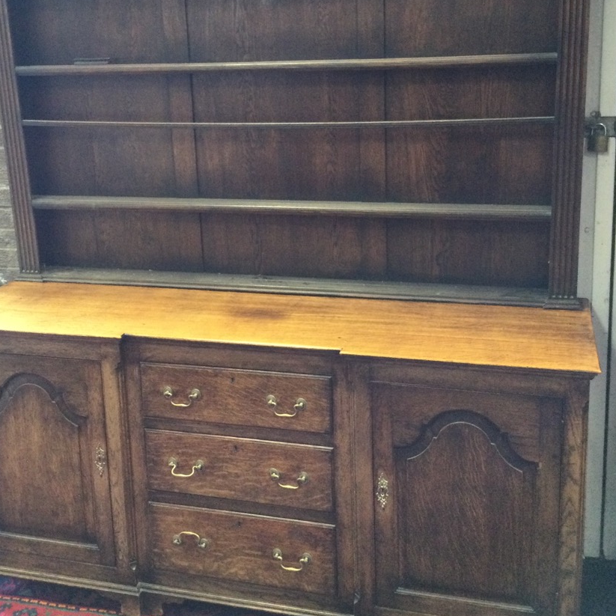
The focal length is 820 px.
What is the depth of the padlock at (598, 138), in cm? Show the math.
Endpoints: (598, 117), (598, 154)
Actual size ≈ 10.1 cm
Apparent size = 154 - 117 = 37 px
Distance from the camera = focal length × actual size / apparent size = 820 × 10.1 / 37 = 223.8 cm
